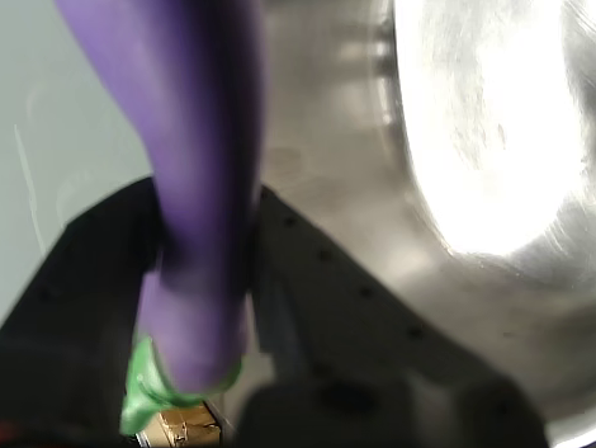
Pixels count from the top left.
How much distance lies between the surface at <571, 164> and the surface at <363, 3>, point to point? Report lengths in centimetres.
12.5 cm.
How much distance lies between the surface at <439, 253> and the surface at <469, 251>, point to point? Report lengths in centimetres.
1.6 cm.
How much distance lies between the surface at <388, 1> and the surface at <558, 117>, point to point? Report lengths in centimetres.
10.3 cm.
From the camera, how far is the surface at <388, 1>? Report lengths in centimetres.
25.2 cm.
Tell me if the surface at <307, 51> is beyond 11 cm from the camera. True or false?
True.
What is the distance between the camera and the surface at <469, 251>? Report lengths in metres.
0.255 m.
